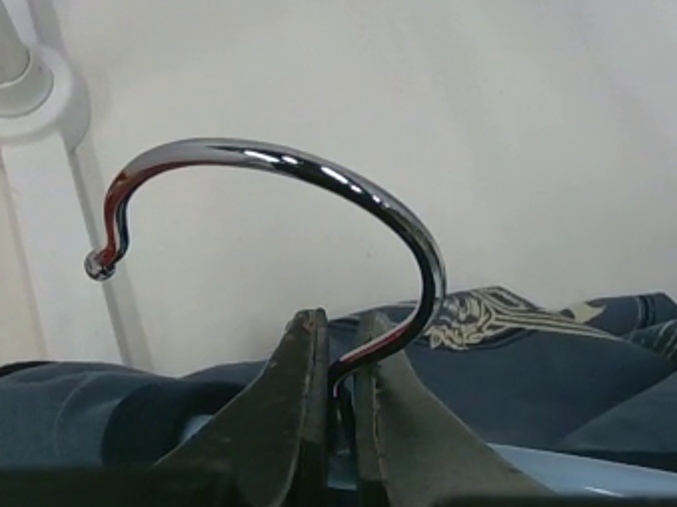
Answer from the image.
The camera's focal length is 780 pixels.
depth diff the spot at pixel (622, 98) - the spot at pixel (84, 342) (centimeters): 7
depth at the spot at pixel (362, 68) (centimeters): 41
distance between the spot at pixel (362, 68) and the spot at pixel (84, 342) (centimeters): 20
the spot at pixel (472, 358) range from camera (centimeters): 31
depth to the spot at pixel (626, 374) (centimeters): 31
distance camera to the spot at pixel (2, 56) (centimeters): 34
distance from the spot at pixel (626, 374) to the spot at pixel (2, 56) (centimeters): 30
